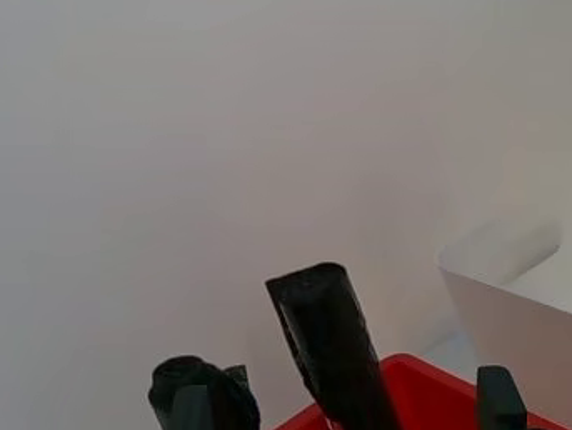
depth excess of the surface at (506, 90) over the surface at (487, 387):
0.387 m
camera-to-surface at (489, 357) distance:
0.457 m
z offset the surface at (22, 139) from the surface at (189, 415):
0.237 m
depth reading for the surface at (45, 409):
0.445 m
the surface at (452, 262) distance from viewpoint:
0.481 m
